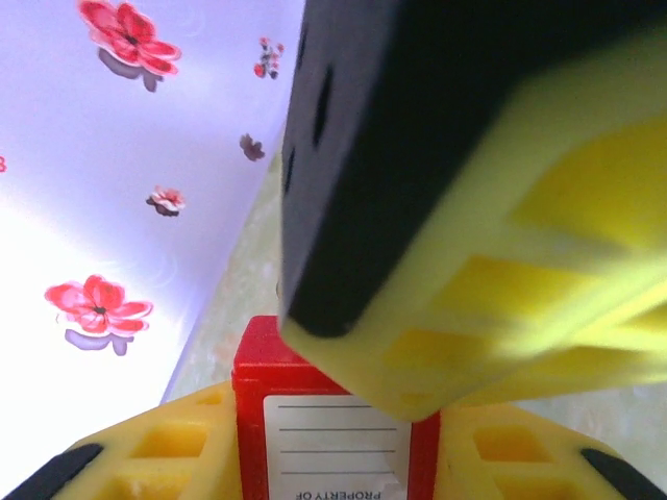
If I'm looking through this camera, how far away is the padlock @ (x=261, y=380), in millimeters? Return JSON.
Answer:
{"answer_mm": 71}
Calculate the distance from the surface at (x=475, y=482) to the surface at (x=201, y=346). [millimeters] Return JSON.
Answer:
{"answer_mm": 485}
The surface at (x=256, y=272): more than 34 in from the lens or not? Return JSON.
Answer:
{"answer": false}
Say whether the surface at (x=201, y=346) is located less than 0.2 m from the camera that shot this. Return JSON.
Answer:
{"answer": false}
